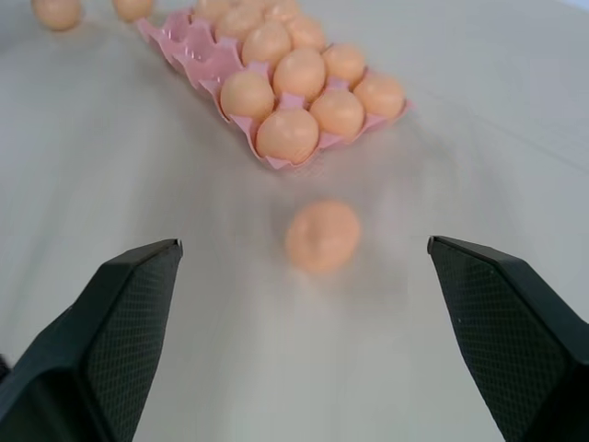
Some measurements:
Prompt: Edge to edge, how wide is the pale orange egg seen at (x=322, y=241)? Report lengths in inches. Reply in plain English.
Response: Edge to edge, the pale orange egg seen at (x=322, y=241) spans 1.6 in.

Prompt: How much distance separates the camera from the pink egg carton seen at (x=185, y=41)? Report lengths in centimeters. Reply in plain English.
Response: Seen from the camera, the pink egg carton seen at (x=185, y=41) lies at a depth of 32.3 cm.

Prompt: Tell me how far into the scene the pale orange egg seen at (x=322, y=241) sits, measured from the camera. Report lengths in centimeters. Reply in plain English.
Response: The estimated depth of the pale orange egg seen at (x=322, y=241) from the camera is 20.1 cm.

